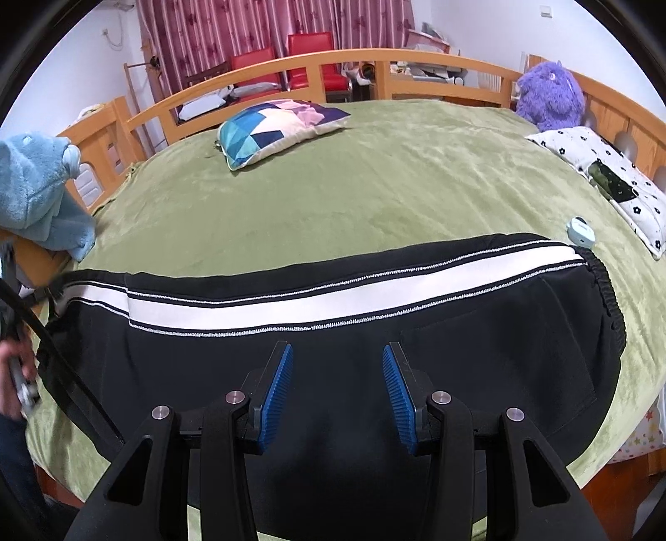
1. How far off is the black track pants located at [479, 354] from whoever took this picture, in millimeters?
That's 199 millimeters.
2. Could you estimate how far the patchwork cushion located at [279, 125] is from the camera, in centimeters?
Roughly 54.0 centimeters from the viewpoint.
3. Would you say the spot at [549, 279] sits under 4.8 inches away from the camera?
No.
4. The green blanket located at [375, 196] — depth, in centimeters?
The depth is 41.1 centimeters.
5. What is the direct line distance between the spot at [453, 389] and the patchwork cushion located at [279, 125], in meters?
Roughly 0.645 meters in a straight line.
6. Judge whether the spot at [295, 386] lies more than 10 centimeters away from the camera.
Yes.
